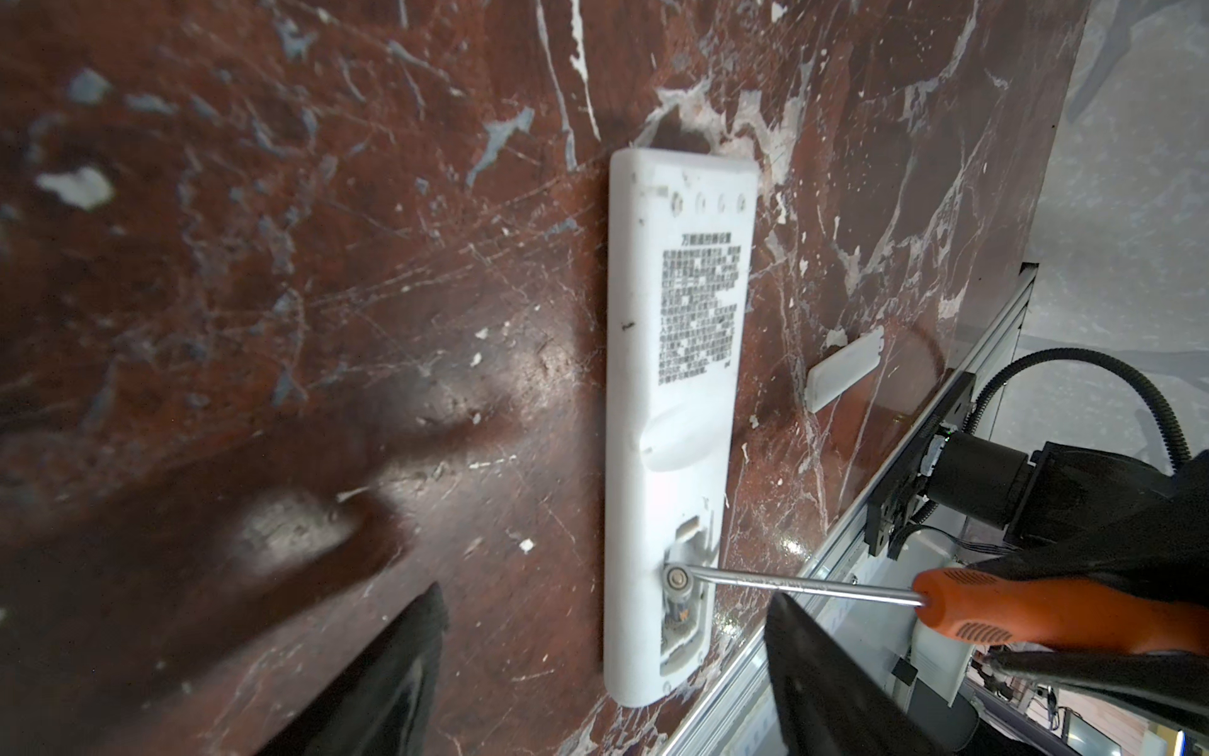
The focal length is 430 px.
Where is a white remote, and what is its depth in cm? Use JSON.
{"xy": [682, 200], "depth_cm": 10.5}
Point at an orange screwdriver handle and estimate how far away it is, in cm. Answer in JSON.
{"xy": [1060, 612], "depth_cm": 14.3}
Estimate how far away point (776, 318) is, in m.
0.18
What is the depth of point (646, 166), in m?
0.10
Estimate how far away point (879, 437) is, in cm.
31.5
